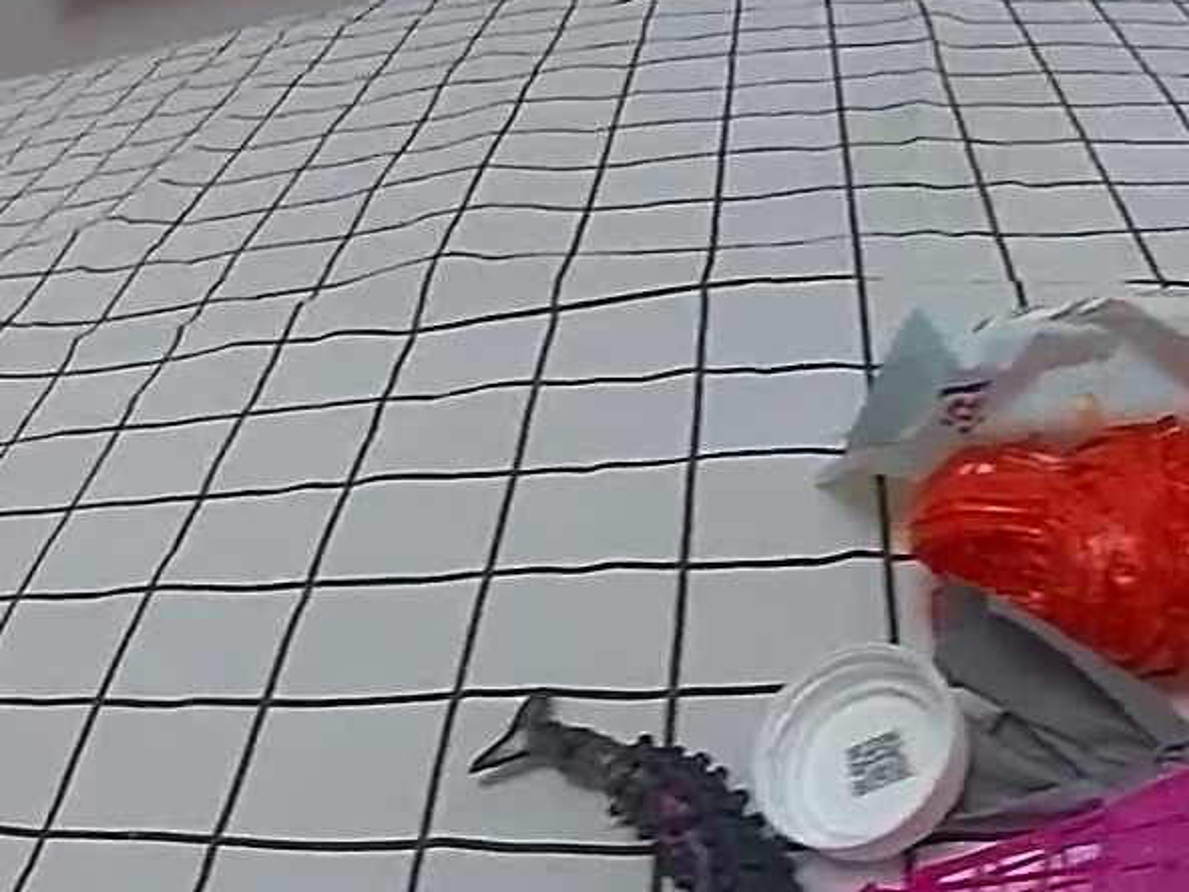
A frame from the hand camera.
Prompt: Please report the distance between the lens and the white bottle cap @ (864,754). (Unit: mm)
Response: 227

